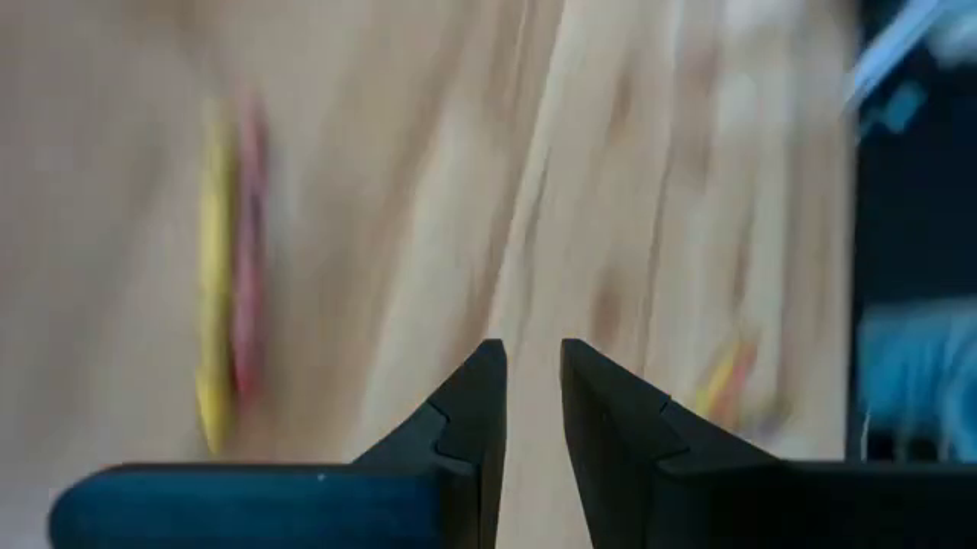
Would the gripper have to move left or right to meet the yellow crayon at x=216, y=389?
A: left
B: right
A
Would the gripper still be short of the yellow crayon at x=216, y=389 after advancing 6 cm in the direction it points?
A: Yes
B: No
B
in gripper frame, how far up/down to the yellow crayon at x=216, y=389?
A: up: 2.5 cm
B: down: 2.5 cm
B
